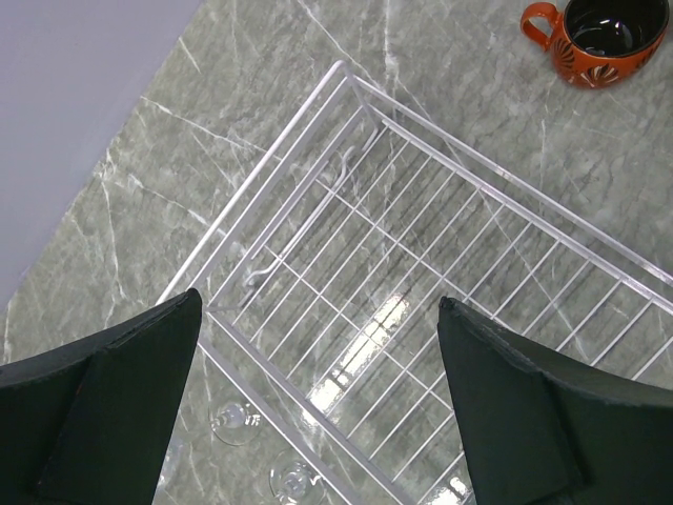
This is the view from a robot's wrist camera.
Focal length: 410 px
Depth of the spot at pixel <579, 207> from the viewer?
Options: 37 cm | 23 cm
37 cm

The spot at pixel <417, 48> to the spot at pixel <526, 487>, how far?
Options: 214 cm | 20 cm | 98 cm | 45 cm
45 cm

How far is it from the spot at pixel <333, 296> over to the spot at pixel <425, 410>?
Options: 48 cm | 8 cm | 27 cm | 15 cm
15 cm

Can you tell if the spot at pixel <425, 410> is more than 20 cm away from the camera?
Options: Yes | No
Yes

Give an estimate of the distance between the spot at pixel <500, 303> and the spot at pixel <398, 377>.
Options: 12 cm | 8 cm | 17 cm
12 cm

Roughly how much farther back than the spot at pixel <526, 487> is the spot at pixel <500, 303>?
Options: 15 cm | 63 cm | 31 cm
31 cm

Find the depth of the spot at pixel <333, 296>.
Options: 29 cm | 13 cm | 44 cm | 19 cm
44 cm

